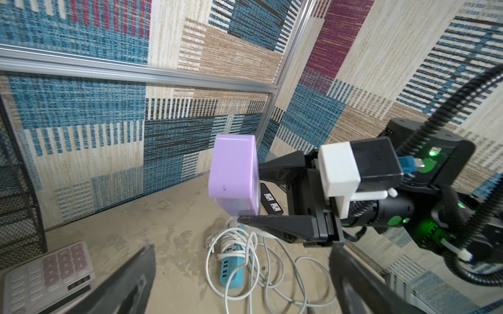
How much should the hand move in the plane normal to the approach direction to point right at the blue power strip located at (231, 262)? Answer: 31 mm left and 357 mm down.
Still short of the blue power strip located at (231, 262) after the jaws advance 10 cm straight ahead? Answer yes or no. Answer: Yes.
